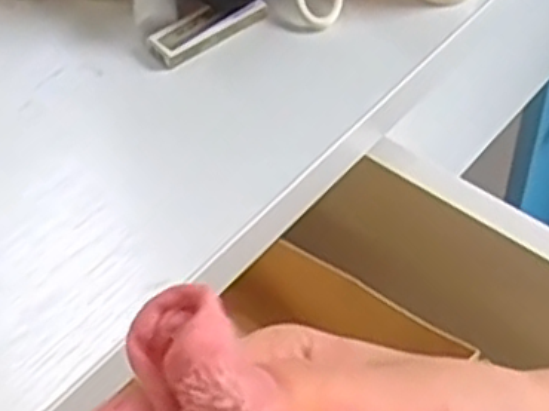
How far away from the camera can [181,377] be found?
6.56 inches

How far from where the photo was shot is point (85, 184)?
1.428 feet

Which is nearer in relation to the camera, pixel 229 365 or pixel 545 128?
pixel 229 365

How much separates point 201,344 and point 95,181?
0.279 meters

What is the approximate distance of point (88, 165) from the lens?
1.427 ft

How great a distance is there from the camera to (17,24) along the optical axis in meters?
0.485

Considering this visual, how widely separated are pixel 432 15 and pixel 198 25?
0.393ft

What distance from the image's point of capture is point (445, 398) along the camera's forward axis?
0.212m

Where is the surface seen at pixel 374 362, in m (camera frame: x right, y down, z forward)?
(0.024, 0.037, 0.218)

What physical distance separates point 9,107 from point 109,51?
0.189 ft

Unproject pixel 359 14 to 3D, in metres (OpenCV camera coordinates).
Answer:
(0.044, -0.099, 0.468)

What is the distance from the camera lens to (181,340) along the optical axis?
0.551 feet

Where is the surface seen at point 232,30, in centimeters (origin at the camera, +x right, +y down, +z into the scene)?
(-2.1, -8.9, 46.1)

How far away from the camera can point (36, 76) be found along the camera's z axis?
0.449 metres

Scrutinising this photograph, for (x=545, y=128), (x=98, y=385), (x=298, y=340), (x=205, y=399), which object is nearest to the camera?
(x=205, y=399)

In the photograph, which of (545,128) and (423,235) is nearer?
(423,235)

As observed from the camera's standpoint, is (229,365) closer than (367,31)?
Yes

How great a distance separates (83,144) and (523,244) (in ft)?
0.696

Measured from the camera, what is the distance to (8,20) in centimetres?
48.7

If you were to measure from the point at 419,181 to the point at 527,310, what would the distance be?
8.4 cm

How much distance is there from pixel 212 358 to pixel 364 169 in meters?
0.317

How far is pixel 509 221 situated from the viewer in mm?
438

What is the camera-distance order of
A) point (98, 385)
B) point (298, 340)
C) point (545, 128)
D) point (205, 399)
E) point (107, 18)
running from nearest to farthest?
point (205, 399)
point (298, 340)
point (98, 385)
point (107, 18)
point (545, 128)
